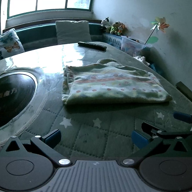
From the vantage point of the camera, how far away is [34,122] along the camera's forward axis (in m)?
0.19

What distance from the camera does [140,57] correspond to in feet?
4.46

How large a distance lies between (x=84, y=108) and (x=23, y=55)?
455 millimetres

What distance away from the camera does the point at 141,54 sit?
1.38 meters

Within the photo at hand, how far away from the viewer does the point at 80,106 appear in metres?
0.24

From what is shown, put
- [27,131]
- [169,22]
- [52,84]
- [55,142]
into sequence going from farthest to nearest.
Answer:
[169,22] → [52,84] → [27,131] → [55,142]

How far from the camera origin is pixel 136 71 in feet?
1.23

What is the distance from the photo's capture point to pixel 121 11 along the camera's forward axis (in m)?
1.59

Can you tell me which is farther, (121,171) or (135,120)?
(135,120)

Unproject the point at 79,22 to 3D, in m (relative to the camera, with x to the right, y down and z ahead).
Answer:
(-0.287, -1.288, 1.578)

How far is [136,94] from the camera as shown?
26.6 centimetres

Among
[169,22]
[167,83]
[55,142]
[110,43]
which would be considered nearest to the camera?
[55,142]

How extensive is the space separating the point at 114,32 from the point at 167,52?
106.3cm

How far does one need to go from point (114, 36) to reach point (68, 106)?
6.231 feet

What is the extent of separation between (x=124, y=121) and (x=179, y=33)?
153.1cm

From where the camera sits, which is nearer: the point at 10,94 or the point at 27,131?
the point at 27,131

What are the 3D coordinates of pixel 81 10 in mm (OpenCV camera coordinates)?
(-364, -2191, 2156)

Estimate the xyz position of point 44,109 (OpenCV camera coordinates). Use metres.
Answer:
(-0.112, 0.028, 0.217)

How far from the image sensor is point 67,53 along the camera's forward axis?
456 mm

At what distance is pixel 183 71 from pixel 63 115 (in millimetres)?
1541

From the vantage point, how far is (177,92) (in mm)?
368

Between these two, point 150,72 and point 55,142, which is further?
point 150,72

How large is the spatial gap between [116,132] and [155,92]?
191 mm
